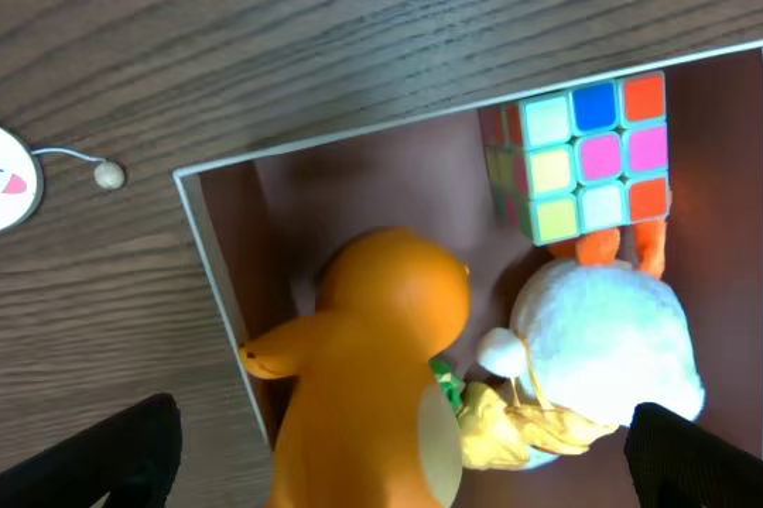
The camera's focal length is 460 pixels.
How far is the white plush toy seen at (598, 316) from the end effector fingertips in mm?
Answer:
Around 117 mm
do i go right to grab the small pastel puzzle cube seen at (577, 141)?
Answer:
Yes
how far is the orange toy seen at (369, 452) off the gripper centerline, left or right in mm?
Answer:
Left: 10 mm
How far ahead, along the approach direction, is the small pastel puzzle cube seen at (577, 141) from the gripper fingers in mm?
Answer:
Around 103 mm
In the wrist-mounted camera's picture, how far above or below the tool's aim does the small pastel puzzle cube seen at (577, 141) appear in mm?
Answer:
Up: 35 mm
